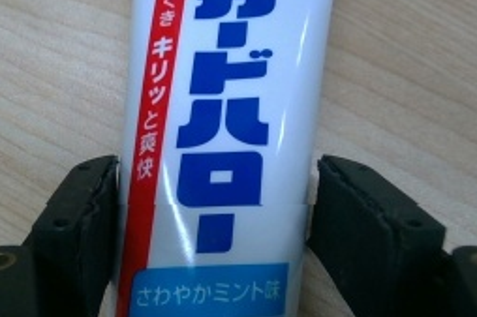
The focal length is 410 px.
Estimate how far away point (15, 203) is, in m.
0.118
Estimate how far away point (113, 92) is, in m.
0.121
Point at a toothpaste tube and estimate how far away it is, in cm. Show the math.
Pixel: (218, 150)
Edges: (123, 151), (310, 166)
Size in the image = √((310 - 123)² + (166 - 151)²) = 188 px
Real size ≈ 3.9 cm
Depth = focal length × real size / size in the image = 410 × 3.9 / 188 = 8.5 cm
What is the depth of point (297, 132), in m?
0.084
